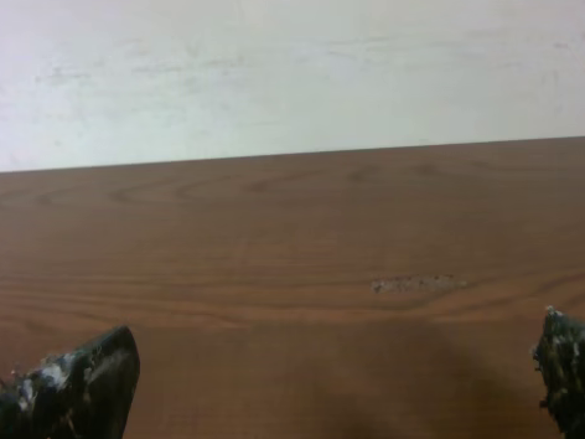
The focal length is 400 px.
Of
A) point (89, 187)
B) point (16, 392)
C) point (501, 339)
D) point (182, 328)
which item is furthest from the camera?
point (89, 187)

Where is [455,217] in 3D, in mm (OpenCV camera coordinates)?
(177, -2, 422)

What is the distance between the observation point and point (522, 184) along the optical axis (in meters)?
0.46

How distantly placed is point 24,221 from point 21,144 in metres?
0.18

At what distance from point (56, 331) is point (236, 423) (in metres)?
0.19

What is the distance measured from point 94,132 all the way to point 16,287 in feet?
0.94

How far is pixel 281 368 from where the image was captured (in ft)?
0.95

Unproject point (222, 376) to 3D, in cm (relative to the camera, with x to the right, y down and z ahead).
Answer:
(-4.9, 11.2, 29.3)

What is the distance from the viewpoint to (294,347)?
30.5 cm

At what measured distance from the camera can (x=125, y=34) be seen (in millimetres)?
542

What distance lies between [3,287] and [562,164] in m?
0.65

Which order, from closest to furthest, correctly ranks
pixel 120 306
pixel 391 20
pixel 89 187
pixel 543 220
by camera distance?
pixel 120 306 → pixel 543 220 → pixel 391 20 → pixel 89 187

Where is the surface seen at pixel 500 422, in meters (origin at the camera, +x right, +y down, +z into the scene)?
(0.126, 0.123, 0.233)

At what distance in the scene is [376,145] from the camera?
0.59 m

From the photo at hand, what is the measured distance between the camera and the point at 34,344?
347 mm

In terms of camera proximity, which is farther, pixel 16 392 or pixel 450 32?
pixel 450 32

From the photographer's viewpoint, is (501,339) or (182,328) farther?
(182,328)

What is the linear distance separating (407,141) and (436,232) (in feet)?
0.72

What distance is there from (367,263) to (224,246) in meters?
0.15

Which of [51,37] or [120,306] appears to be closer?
[120,306]

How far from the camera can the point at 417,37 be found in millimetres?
507

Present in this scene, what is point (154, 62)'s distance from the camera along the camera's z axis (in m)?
0.56

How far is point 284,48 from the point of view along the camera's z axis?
0.53 m
